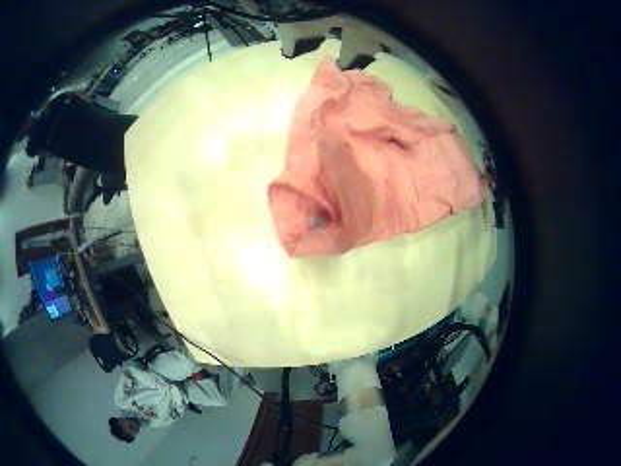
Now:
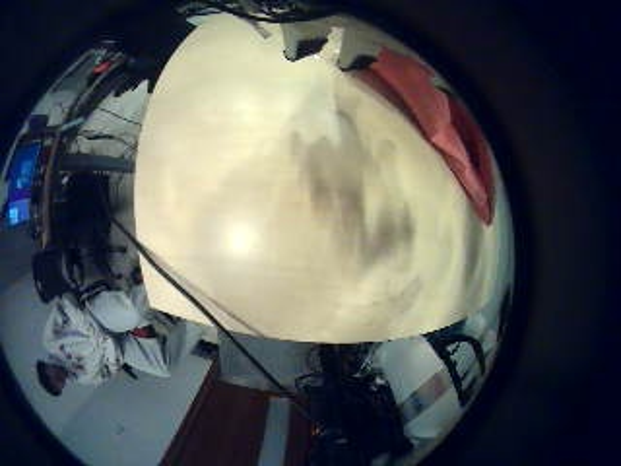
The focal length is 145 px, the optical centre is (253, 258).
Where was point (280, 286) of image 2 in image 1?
[239, 348]
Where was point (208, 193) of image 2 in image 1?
[200, 322]
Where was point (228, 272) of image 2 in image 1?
[220, 346]
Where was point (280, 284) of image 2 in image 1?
[238, 347]
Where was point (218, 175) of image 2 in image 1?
[200, 316]
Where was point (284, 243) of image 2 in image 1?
[232, 335]
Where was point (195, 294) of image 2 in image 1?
[213, 354]
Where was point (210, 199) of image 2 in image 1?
[202, 324]
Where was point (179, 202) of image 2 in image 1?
[192, 325]
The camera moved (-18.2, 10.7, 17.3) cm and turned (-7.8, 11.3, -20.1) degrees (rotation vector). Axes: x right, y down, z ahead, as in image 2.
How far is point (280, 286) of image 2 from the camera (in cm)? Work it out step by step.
In image 1: (239, 348)
Lens distortion: too large to triangulate
Depth ≈ 13.5 cm
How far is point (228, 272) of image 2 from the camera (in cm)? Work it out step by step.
In image 1: (220, 346)
Lens distortion: too large to triangulate
Depth ≈ 14.1 cm
